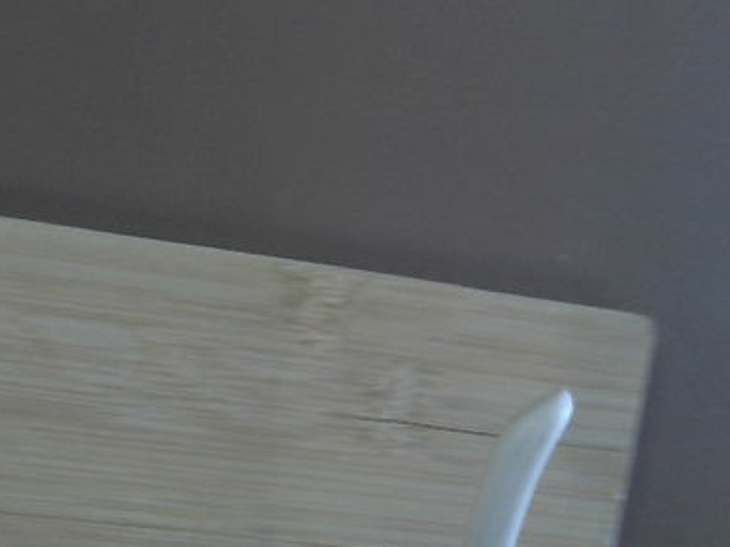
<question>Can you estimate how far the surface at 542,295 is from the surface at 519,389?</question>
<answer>My estimate is 2.9cm.</answer>
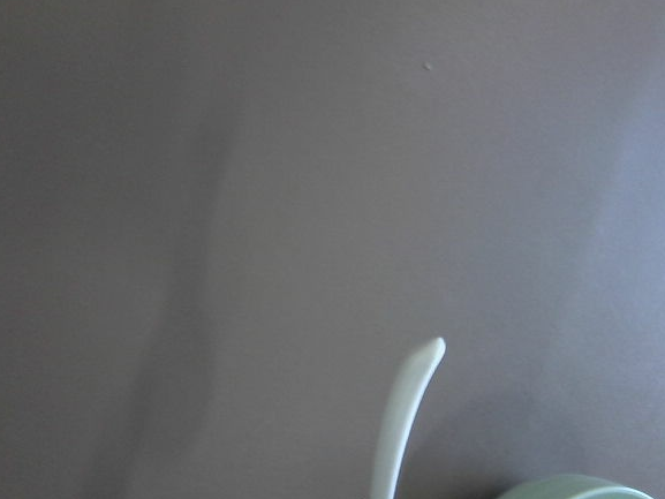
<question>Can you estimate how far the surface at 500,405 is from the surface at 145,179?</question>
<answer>My estimate is 22.6cm.</answer>
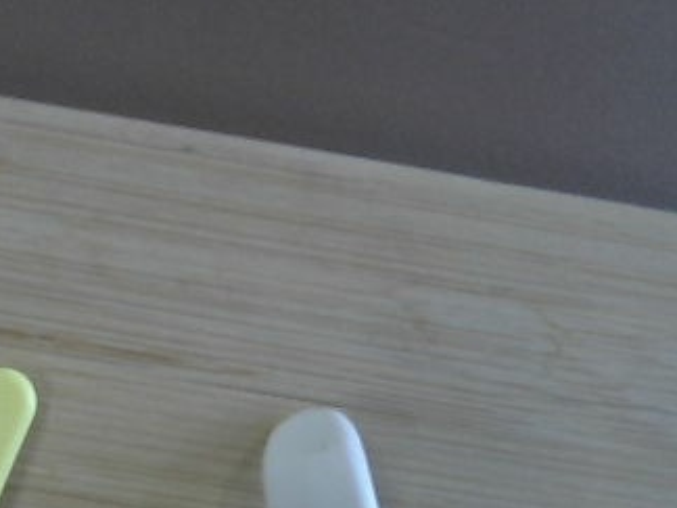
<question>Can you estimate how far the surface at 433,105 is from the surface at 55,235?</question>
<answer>My estimate is 7.3cm.</answer>
